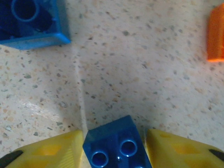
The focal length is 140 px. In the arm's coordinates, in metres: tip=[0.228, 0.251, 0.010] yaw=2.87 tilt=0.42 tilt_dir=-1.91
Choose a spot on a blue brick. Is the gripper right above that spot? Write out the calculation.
Blue brick: at (117, 149)
Going straight down, the gripper lands at: (114, 136)
Offset right in the picture ≈ 0.002 m
Offset up in the picture ≈ 0.001 m
Picture right, in the arm's axes = (cos(yaw), sin(yaw)) = (cos(2.87), sin(2.87)) = (-0.963, 0.268)
Picture up, in the arm's axes = (-sin(yaw), cos(yaw)) = (-0.268, -0.963)
Move = offset right · picture right + offset up · picture up = 0.002 · (-0.963, 0.268) + 0.001 · (-0.268, -0.963) = (-0.002, 0.000) m
Target = tip + move = (0.228, 0.251) + (-0.002, 0.000) = (0.226, 0.251) m
Length of the move = √((-0.002)² + 0.000²) = 0.002 m
Lined up (within 0.02 m)? 0.002 < 0.02, so yes
